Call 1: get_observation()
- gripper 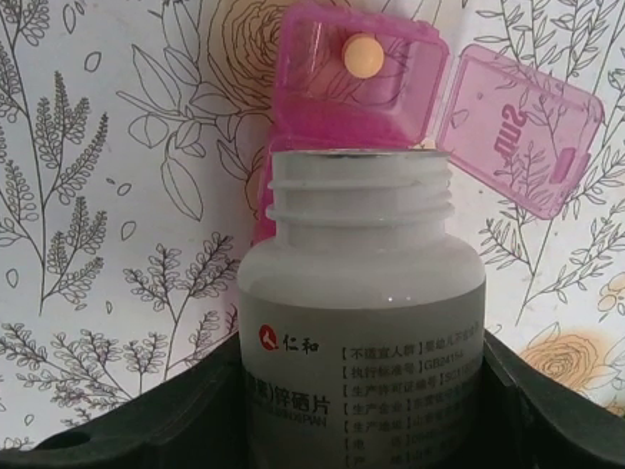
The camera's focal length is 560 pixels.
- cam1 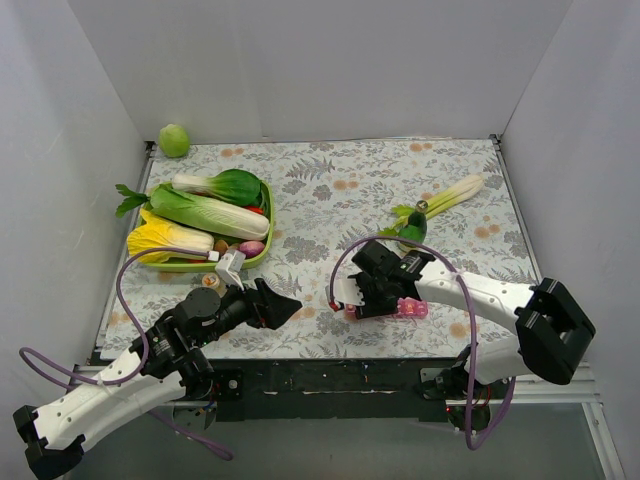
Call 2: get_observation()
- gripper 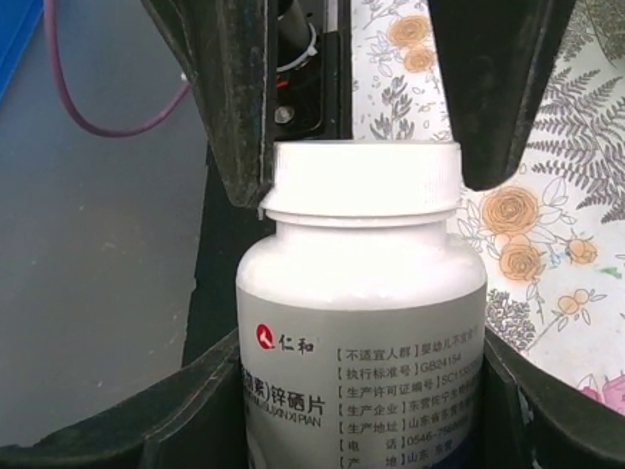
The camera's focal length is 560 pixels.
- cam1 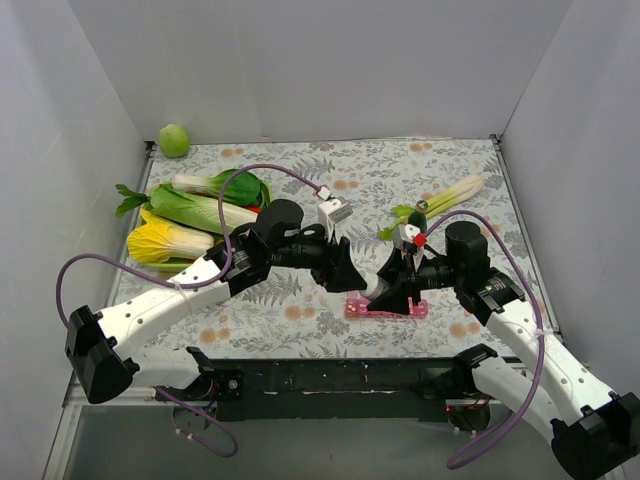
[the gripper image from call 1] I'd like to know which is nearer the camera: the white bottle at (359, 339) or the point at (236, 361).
white bottle at (359, 339)
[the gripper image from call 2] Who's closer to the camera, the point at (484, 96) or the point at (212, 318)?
point at (484, 96)
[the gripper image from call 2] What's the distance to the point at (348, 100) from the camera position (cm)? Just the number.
49.6
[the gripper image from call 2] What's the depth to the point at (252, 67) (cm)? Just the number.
9.2
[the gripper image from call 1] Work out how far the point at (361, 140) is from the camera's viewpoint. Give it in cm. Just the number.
13.8
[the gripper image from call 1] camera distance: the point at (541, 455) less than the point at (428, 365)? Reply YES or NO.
YES.
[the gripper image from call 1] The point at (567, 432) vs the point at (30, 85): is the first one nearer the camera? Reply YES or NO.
YES.
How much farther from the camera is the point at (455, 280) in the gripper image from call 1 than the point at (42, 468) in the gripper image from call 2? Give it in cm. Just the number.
4.7
